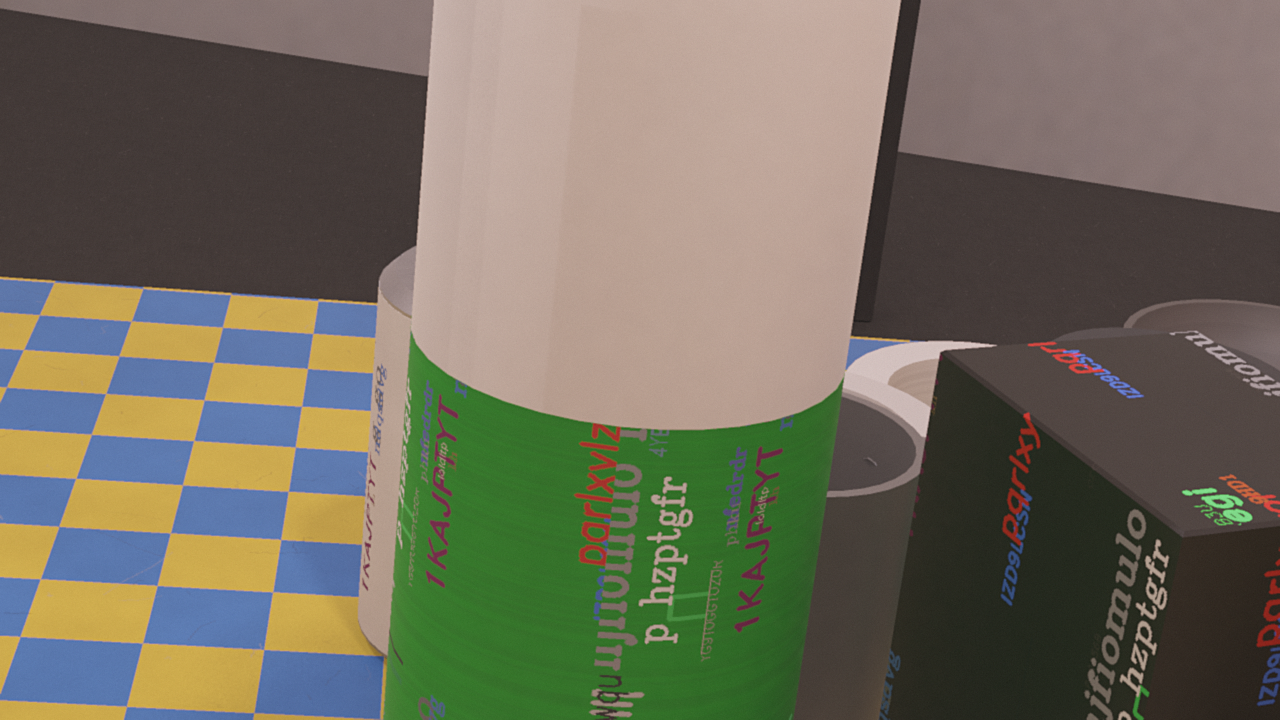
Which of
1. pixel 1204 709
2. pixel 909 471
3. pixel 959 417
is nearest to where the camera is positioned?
pixel 1204 709

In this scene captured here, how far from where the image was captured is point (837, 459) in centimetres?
61.1

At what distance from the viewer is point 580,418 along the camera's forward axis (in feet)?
1.384

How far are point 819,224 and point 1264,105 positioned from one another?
12.396 feet

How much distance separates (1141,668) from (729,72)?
132 mm

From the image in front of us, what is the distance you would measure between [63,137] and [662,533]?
348.7 centimetres

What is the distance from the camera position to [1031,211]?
3.936 metres

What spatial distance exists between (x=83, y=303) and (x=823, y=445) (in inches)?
18.61

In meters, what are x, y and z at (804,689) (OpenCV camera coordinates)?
(0.041, 0.082, 0.568)

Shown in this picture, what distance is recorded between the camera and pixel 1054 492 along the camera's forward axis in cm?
44.0

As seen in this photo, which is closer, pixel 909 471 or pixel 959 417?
pixel 959 417

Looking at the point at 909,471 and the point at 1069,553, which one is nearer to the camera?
the point at 1069,553

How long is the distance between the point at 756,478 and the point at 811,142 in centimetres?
6.7

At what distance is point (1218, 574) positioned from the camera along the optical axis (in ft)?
1.352

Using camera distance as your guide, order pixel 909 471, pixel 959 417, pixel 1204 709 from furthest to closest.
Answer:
pixel 909 471 → pixel 959 417 → pixel 1204 709

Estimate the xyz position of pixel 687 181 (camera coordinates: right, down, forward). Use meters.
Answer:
(0.008, -0.031, 0.404)

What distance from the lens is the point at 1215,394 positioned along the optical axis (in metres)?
0.467

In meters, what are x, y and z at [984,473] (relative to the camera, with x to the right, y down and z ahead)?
(0.070, 0.023, 0.463)

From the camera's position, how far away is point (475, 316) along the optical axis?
426 millimetres

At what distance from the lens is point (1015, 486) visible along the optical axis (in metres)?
0.453

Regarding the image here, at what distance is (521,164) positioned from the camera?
41.0 centimetres

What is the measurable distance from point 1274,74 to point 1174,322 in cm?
327.0
